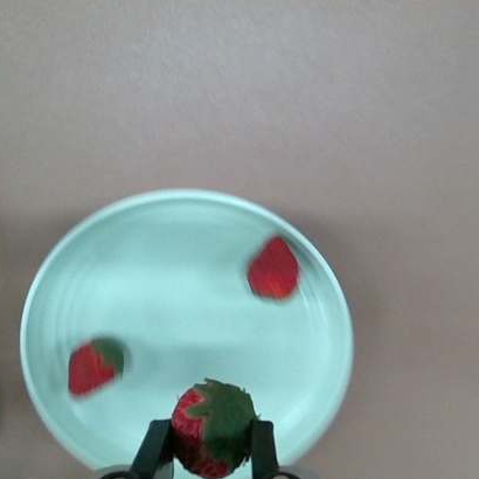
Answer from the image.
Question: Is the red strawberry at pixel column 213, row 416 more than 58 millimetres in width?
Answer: No

